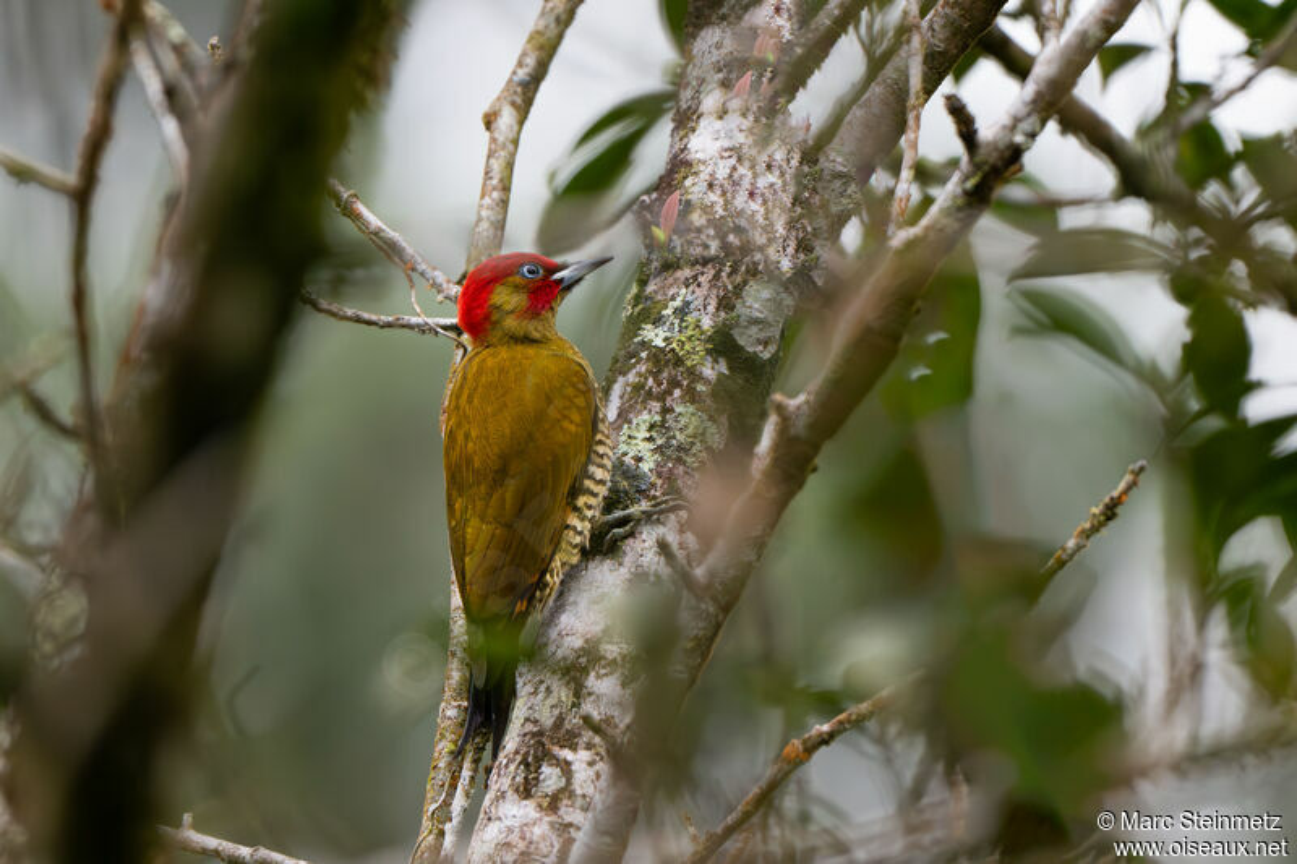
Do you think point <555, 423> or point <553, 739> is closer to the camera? point <553, 739>
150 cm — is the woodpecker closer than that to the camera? yes
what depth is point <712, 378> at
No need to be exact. 59 cm
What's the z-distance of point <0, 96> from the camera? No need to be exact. 41 cm
